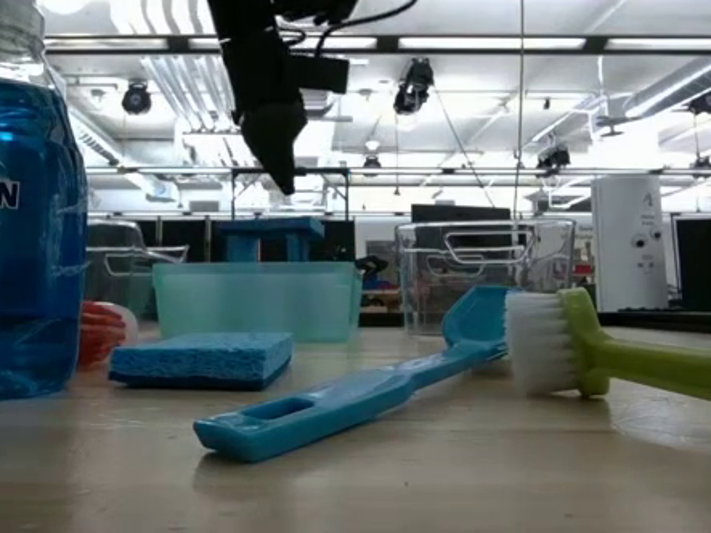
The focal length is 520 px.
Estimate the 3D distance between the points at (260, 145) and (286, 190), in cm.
5.7
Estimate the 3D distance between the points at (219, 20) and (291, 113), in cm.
11.9
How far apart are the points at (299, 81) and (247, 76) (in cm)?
4.7
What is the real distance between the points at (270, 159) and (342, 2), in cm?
16.0
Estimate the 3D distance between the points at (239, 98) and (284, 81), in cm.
4.4
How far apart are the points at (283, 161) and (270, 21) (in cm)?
12.5
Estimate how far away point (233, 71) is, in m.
0.477
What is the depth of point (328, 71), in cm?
48.0
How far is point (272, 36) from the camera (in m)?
0.467
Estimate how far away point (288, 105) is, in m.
0.420
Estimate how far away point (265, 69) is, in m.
0.470
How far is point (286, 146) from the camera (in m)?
0.501
